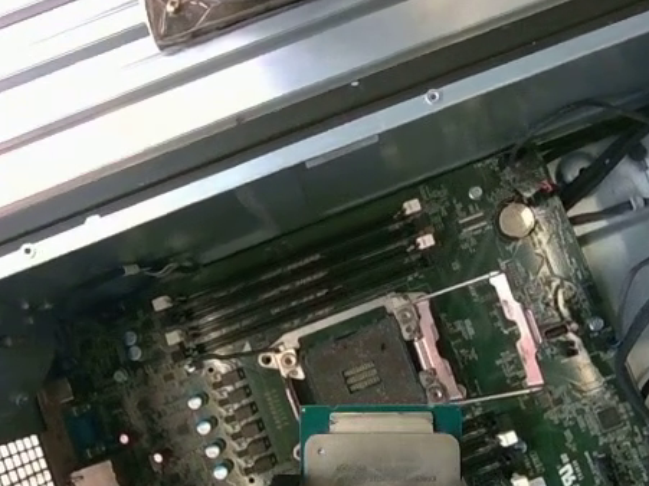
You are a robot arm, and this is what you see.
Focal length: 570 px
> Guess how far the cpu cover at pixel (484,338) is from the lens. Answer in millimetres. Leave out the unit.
317
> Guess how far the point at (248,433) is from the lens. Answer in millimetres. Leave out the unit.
310
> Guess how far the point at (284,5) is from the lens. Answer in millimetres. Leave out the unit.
371
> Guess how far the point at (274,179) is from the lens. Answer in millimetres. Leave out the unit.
227
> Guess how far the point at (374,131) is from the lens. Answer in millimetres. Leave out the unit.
184
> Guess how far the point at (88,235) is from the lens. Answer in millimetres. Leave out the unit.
185
